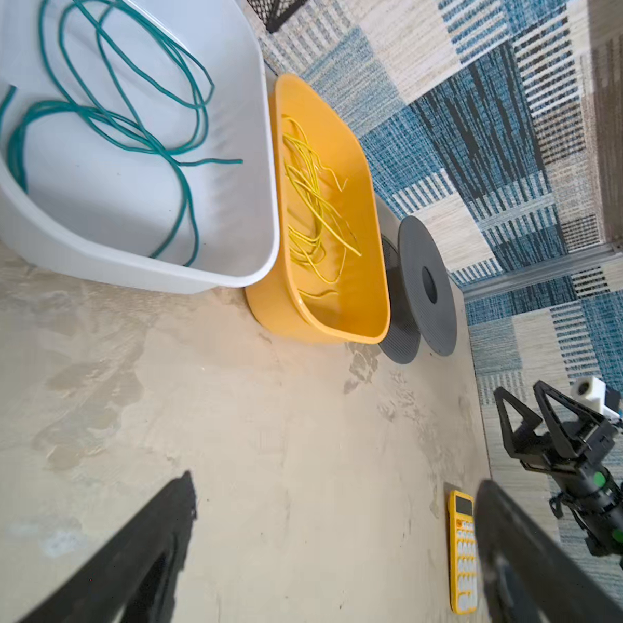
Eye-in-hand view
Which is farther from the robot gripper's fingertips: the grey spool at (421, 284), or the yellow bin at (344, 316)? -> grey spool
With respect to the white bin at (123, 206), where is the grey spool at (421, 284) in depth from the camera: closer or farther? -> farther
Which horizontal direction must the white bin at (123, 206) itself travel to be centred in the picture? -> right
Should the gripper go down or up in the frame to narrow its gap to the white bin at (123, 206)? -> up
